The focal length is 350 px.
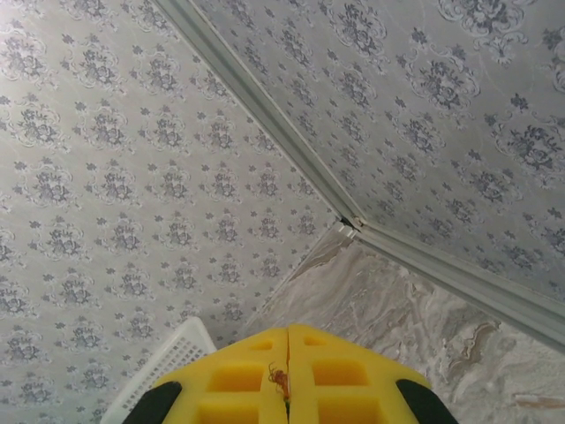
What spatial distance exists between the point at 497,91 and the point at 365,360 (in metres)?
0.252

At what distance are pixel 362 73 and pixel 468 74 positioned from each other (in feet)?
0.371

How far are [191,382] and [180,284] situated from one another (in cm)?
59.7

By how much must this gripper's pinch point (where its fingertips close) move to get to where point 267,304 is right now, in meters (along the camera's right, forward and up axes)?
(-0.033, 0.602, -0.150)

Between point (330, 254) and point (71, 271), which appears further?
point (330, 254)

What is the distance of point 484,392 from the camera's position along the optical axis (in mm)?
376

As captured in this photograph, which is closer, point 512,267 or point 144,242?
point 512,267

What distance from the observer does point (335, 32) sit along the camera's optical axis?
32.0 cm

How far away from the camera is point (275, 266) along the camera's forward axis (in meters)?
0.712

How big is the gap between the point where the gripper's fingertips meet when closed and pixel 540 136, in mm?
261

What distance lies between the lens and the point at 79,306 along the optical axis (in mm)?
558

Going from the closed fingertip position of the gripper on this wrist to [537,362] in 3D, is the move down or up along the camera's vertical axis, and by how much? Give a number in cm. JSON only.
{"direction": "down", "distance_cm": 12.5}

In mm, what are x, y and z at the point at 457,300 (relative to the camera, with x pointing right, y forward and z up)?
(233, 459, -118)

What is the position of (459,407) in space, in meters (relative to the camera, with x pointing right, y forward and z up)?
(0.197, 0.383, -0.219)

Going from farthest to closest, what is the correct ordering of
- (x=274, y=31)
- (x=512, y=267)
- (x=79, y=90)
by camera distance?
1. (x=79, y=90)
2. (x=512, y=267)
3. (x=274, y=31)

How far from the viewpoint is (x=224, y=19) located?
459 millimetres

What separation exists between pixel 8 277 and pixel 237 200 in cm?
36.6

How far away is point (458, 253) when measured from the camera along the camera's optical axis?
53.2 centimetres

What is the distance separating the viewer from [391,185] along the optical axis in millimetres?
513

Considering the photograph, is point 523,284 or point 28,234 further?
point 28,234

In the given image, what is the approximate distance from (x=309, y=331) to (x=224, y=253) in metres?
0.580

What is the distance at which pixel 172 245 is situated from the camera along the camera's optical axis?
602 mm

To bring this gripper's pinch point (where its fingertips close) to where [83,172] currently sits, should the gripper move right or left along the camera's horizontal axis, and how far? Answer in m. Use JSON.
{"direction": "left", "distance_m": 0.300}

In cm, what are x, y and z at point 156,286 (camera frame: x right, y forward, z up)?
(-22.5, 60.9, -13.1)

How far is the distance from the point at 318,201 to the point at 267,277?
18.9cm

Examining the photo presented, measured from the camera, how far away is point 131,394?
618mm

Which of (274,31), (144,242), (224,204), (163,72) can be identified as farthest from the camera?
(224,204)
